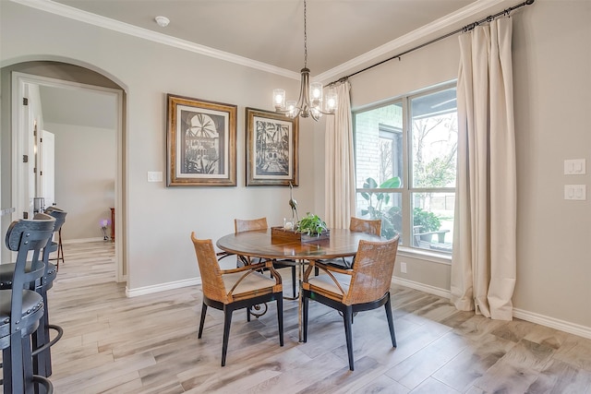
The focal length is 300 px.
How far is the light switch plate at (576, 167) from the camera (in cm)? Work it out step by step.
Edges: (563, 166), (585, 166)
Physical size ~ 16.5 cm
Size in the image = 585 - 563 = 22 px
Depth = focal length * physical size / size in the image = 300 * 16.5 / 22 = 225.0 cm
